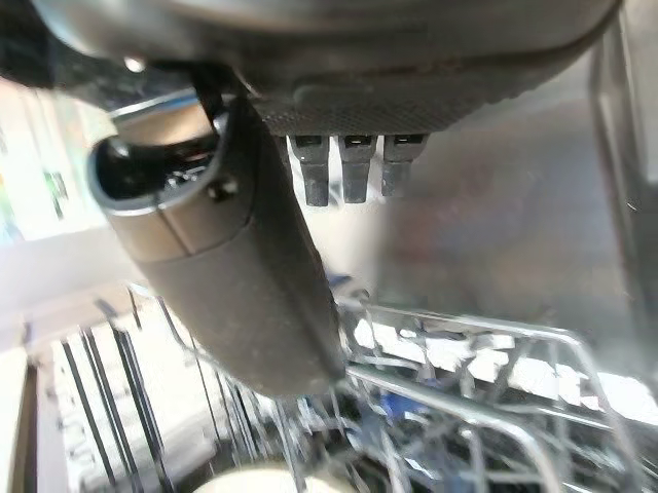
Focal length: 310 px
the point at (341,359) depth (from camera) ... 8.2 centimeters
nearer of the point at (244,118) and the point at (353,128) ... the point at (244,118)
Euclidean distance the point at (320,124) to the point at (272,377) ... 5.9 centimeters
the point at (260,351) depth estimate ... 6.6 centimeters
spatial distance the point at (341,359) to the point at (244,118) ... 6.1 centimeters
